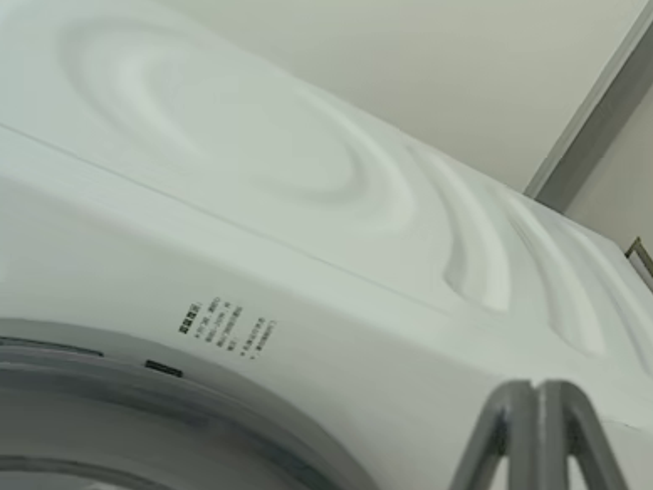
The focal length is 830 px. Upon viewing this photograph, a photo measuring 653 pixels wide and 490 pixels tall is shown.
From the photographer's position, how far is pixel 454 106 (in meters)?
1.025

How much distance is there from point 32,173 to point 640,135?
823mm

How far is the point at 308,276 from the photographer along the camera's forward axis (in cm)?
49.0

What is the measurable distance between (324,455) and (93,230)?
0.570ft

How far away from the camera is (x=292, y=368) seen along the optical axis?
480mm

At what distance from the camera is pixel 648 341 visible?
65.1 cm

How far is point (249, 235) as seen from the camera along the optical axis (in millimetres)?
501

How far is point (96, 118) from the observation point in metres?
0.545

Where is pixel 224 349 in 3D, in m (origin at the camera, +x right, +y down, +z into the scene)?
(-0.056, 0.057, 0.475)

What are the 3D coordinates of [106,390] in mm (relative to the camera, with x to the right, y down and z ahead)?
(-113, 75, 457)

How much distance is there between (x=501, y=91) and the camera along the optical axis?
101.8 cm

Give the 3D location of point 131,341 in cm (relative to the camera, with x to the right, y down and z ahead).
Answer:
(-10.3, 5.2, 47.4)

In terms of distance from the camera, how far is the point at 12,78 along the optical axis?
54.3 centimetres

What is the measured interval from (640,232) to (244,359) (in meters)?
0.652

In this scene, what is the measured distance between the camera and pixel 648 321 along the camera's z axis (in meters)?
0.688
